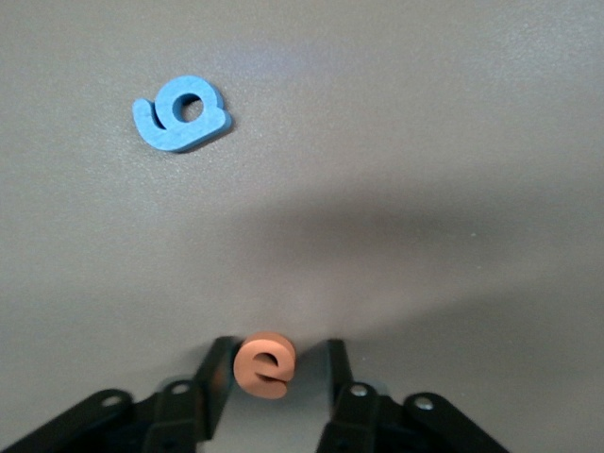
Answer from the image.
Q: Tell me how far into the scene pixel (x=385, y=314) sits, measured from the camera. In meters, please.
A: Approximately 0.153 meters
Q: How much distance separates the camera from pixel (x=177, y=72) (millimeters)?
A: Approximately 144 millimeters
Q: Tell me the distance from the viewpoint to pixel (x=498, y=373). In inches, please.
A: Approximately 6.1 inches
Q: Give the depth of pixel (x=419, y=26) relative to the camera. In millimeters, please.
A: Approximately 139 millimeters
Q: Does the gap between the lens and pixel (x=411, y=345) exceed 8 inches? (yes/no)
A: No
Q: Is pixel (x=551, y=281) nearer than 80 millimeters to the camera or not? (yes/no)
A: No
